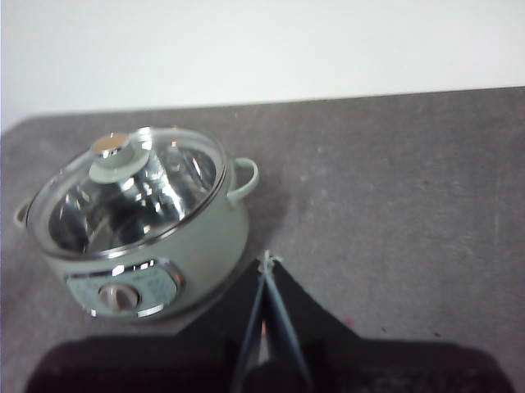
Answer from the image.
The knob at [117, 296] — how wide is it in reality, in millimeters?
39
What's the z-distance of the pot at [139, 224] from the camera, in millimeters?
544
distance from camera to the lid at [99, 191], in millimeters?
500
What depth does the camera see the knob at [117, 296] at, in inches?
14.7
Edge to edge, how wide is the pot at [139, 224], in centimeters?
22.2
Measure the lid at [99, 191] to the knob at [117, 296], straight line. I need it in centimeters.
18.2
